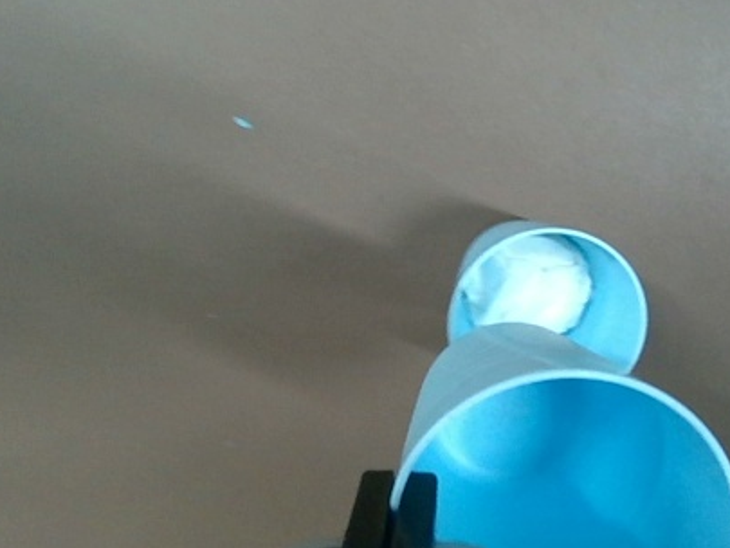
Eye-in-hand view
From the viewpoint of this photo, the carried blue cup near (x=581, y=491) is 201 mm away.
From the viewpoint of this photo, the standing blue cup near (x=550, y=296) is 333 mm away.
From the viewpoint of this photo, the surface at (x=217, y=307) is 354 mm away.
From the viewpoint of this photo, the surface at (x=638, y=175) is 323 mm away.
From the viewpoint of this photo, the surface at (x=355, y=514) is 142 mm away.
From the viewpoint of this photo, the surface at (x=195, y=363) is 362 mm away.
